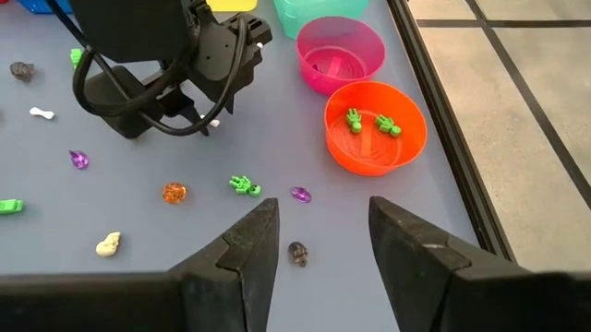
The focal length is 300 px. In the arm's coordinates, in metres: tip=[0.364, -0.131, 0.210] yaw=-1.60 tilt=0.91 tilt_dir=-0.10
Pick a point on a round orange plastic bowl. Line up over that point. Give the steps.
Round orange plastic bowl: at (370, 152)
Going straight down, the gripper lands at: (285, 295)
Offset right in the picture ≈ 0.100 m
Offset up in the picture ≈ 0.162 m
Picture right, in the arm's axes = (cos(yaw), sin(yaw)) = (cos(-1.60), sin(-1.60)) = (-0.029, -1.000)
Picture up, in the arm's axes = (-sin(yaw), cos(yaw)) = (1.000, -0.029)
Move = offset right * picture right + offset up * picture up = 0.100 * (-0.029, -1.000) + 0.162 * (1.000, -0.029) = (0.159, -0.105) m
Target = tip + move = (0.364, -0.131) + (0.159, -0.105) = (0.523, -0.236) m
Length of the move = sqrt(0.159^2 + (-0.105)^2) = 0.191 m
Lined up to begin with (within 0.02 m)? 0.191 >= 0.02, so no
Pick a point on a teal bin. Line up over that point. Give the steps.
Teal bin: at (294, 17)
Going straight down, the gripper lands at: (285, 295)
Offset right in the picture ≈ 0.000 m
Offset up in the picture ≈ 0.346 m
Picture right, in the arm's axes = (cos(yaw), sin(yaw)) = (cos(-1.60), sin(-1.60)) = (-0.029, -1.000)
Picture up, in the arm's axes = (-sin(yaw), cos(yaw)) = (1.000, -0.029)
Move = offset right * picture right + offset up * picture up = 0.000 * (-0.029, -1.000) + 0.346 * (1.000, -0.029) = (0.346, -0.010) m
Target = tip + move = (0.364, -0.131) + (0.346, -0.010) = (0.710, -0.141) m
Length of the move = sqrt(0.346^2 + (-0.010)^2) = 0.346 m
Lined up to begin with (within 0.02 m)? 0.346 >= 0.02, so no
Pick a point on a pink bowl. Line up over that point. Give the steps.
Pink bowl: at (342, 50)
Going straight down, the gripper lands at: (285, 295)
Offset right in the picture ≈ 0.075 m
Offset up in the picture ≈ 0.333 m
Picture right, in the arm's axes = (cos(yaw), sin(yaw)) = (cos(-1.60), sin(-1.60)) = (-0.029, -1.000)
Picture up, in the arm's axes = (-sin(yaw), cos(yaw)) = (1.000, -0.029)
Move = offset right * picture right + offset up * picture up = 0.075 * (-0.029, -1.000) + 0.333 * (1.000, -0.029) = (0.331, -0.085) m
Target = tip + move = (0.364, -0.131) + (0.331, -0.085) = (0.695, -0.216) m
Length of the move = sqrt(0.331^2 + (-0.085)^2) = 0.342 m
Lined up to begin with (within 0.02 m)? 0.342 >= 0.02, so no
